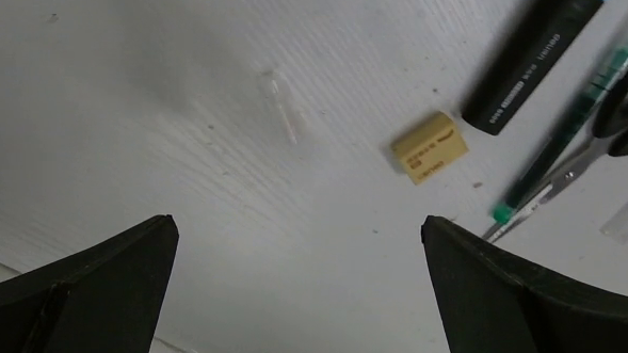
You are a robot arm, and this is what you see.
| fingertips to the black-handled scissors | 20 cm. |
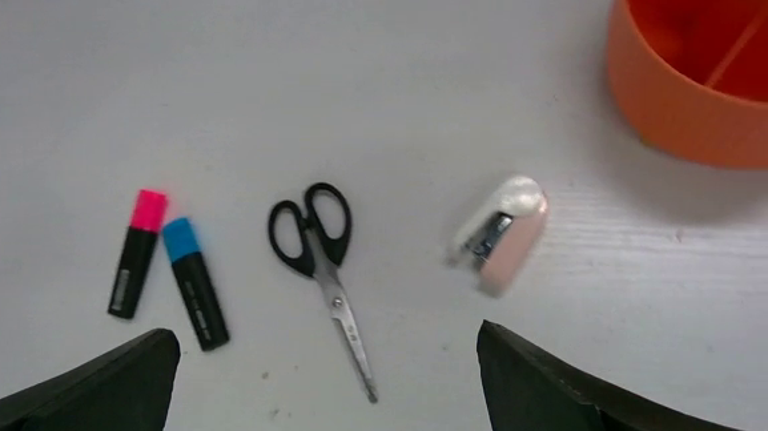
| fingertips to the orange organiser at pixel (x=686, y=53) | 27 cm. |
